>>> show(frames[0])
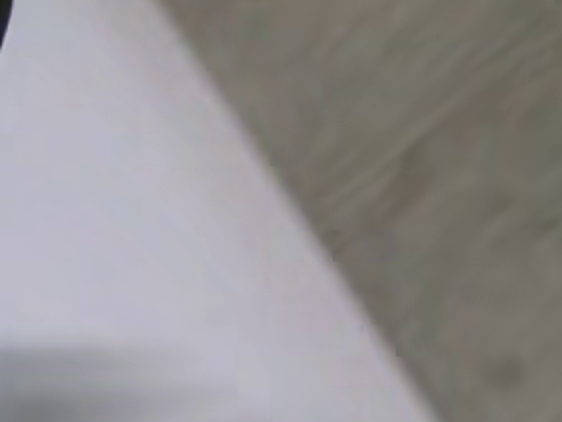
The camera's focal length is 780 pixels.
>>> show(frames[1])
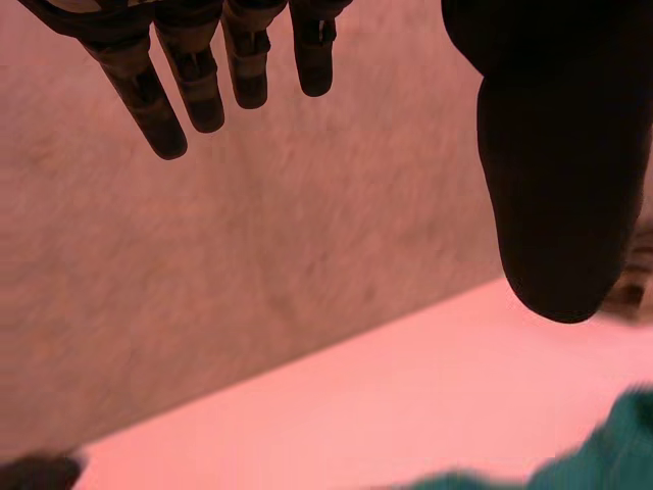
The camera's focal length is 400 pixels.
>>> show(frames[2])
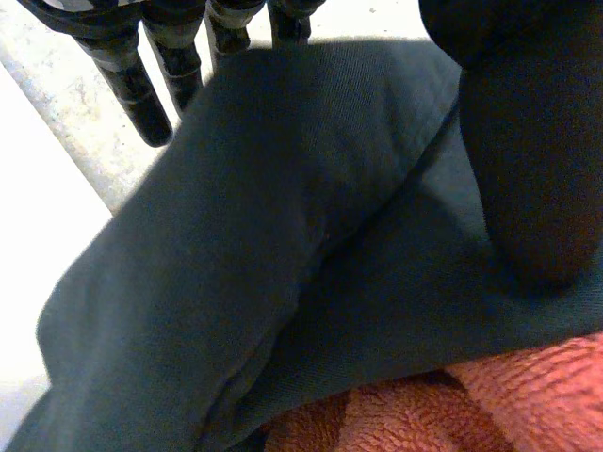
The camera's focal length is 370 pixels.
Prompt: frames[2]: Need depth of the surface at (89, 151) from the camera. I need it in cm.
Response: 43.8

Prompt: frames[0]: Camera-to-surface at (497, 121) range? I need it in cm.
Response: 63.8

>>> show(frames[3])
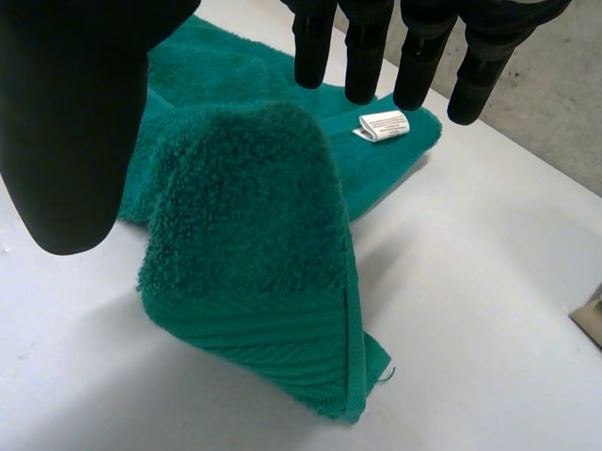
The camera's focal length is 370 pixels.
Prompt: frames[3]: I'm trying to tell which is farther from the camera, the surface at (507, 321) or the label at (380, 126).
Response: label at (380, 126)

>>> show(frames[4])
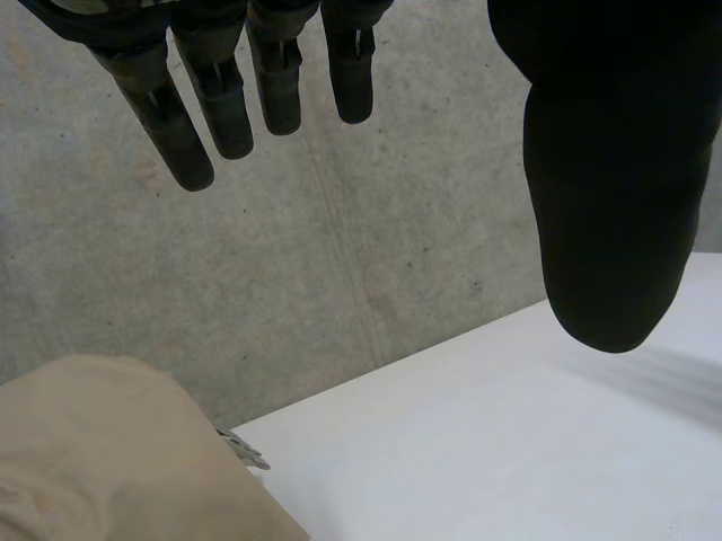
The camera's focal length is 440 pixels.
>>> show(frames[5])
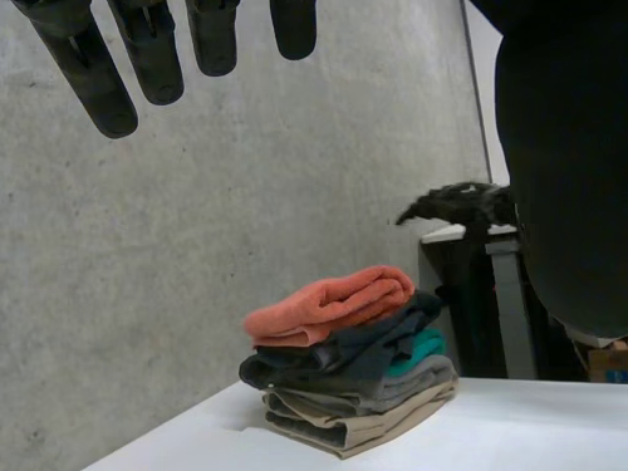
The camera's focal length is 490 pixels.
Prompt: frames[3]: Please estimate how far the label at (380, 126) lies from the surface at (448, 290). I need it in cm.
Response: 13.9

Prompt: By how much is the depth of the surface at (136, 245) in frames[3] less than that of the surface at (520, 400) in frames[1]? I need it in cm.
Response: 24.8

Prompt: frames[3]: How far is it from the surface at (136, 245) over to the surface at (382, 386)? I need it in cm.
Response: 13.1

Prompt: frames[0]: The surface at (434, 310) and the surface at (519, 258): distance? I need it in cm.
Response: 8.1

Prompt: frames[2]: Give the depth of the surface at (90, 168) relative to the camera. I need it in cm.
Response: 44.0

